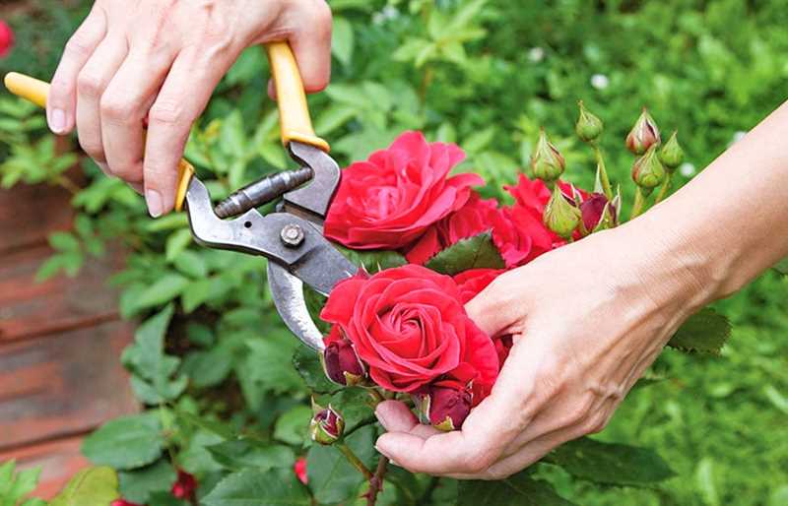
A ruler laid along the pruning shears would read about 7.6 inches.
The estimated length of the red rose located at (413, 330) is 3.1 inches.
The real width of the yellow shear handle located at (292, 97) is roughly 0.6 inches.
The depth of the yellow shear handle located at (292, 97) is 29.8 inches.
